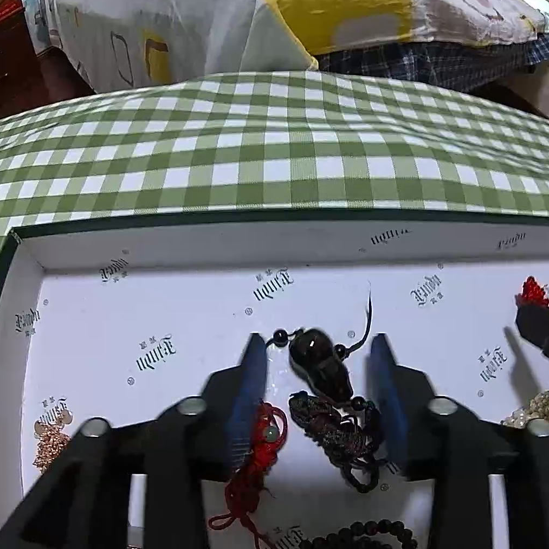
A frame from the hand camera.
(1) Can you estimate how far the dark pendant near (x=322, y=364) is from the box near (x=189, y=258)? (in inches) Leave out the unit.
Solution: 2.9
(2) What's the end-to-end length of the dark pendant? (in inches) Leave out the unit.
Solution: 1.2
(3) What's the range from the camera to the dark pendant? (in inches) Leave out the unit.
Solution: 4.7
